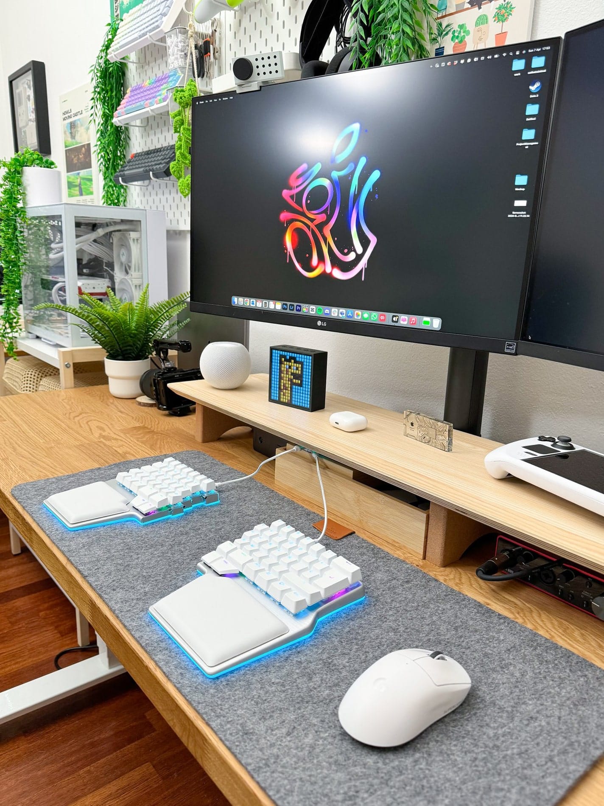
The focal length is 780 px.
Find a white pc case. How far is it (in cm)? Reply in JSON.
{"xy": [89, 262], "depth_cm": 193.0}
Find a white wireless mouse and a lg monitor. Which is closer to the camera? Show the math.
White wireless mouse: pixel (402, 696), depth ≈ 66.4 cm
Lg monitor: pixel (378, 197), depth ≈ 104.3 cm
Compare the depths: 66.4 < 104.3
Answer: white wireless mouse
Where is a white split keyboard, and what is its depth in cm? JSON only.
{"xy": [257, 596], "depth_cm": 82.4}
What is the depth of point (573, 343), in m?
0.89
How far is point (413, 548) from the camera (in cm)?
96.6
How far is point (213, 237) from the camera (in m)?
1.27
